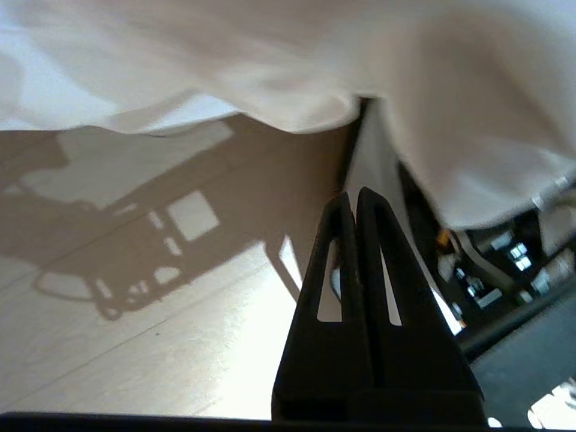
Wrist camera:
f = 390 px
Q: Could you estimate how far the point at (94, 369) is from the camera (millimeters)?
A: 773
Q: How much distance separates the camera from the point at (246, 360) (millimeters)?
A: 798
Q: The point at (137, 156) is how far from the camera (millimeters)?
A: 741
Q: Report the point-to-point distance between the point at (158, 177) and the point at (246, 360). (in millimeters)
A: 400
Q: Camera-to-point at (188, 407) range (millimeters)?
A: 792
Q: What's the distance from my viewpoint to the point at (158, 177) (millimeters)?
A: 749
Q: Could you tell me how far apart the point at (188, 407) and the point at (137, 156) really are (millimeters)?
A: 502
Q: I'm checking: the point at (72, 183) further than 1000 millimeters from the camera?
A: no
